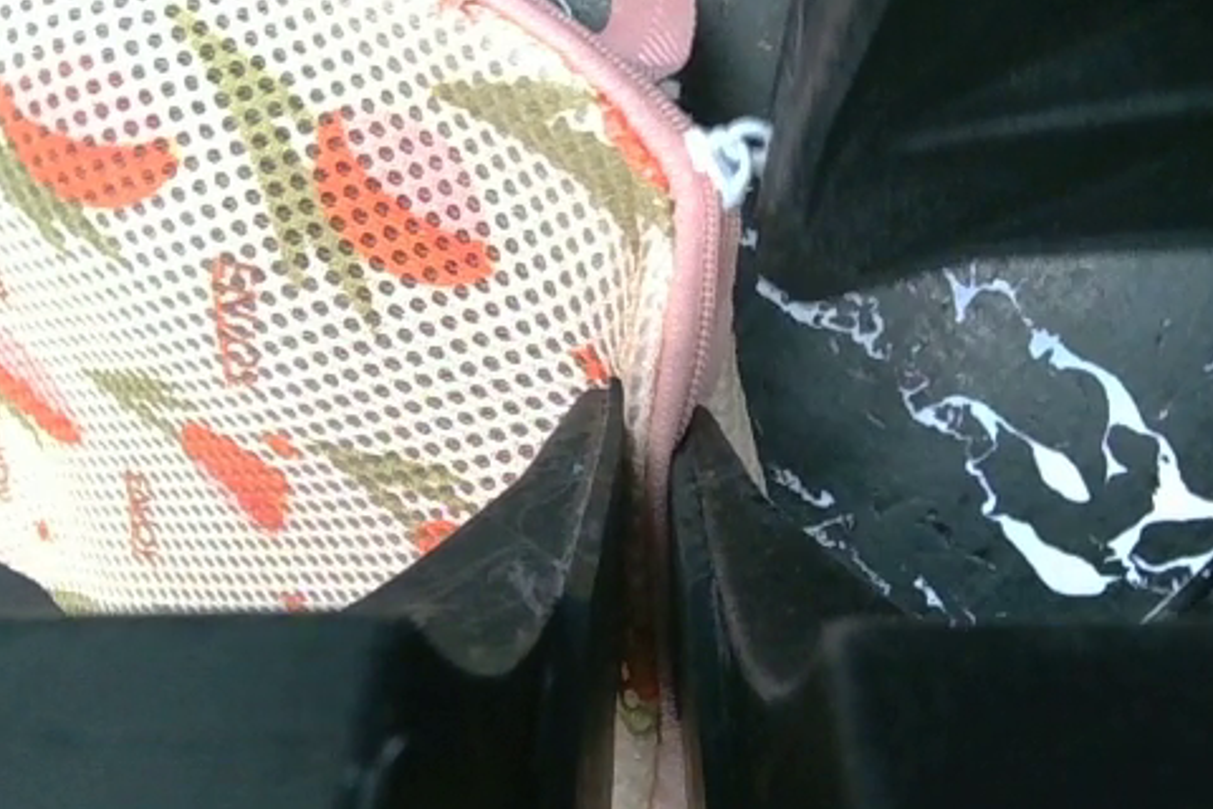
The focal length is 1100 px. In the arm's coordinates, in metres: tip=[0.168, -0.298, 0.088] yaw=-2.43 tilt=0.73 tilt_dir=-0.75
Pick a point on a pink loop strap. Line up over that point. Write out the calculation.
Pink loop strap: at (648, 31)
Where the gripper would land: (691, 325)
Offset right in the image: about -0.009 m
Offset up in the image: about 0.058 m
Image right, in the arm's axes = (cos(yaw), sin(yaw)) = (cos(-2.43), sin(-2.43)) = (-0.757, -0.653)
Image up, in the arm's axes = (-sin(yaw), cos(yaw)) = (0.653, -0.757)
Move = offset right * image right + offset up * image up = -0.009 * (-0.757, -0.653) + 0.058 * (0.653, -0.757) = (0.045, -0.038) m
Goal = tip + move = (0.168, -0.298) + (0.045, -0.038) = (0.213, -0.336) m
Distance to move = sqrt(0.045^2 + (-0.038)^2) = 0.059 m
Lined up to begin with (within 0.02 m)? 0.059 >= 0.02, so no
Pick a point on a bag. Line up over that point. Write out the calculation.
Bag: at (157, 216)
Where the gripper would land: (691, 325)
Offset right in the image: about -0.072 m
Offset up in the image: about 0.028 m
Image right, in the arm's axes = (cos(yaw), sin(yaw)) = (cos(-2.43), sin(-2.43)) = (-0.757, -0.653)
Image up, in the arm's axes = (-sin(yaw), cos(yaw)) = (0.653, -0.757)
Move = offset right * image right + offset up * image up = -0.072 * (-0.757, -0.653) + 0.028 * (0.653, -0.757) = (0.073, 0.026) m
Goal = tip + move = (0.168, -0.298) + (0.073, 0.026) = (0.241, -0.272) m
Distance to move = sqrt(0.073^2 + 0.026^2) = 0.077 m
Lined up to begin with (within 0.02 m)? 0.077 >= 0.02, so no
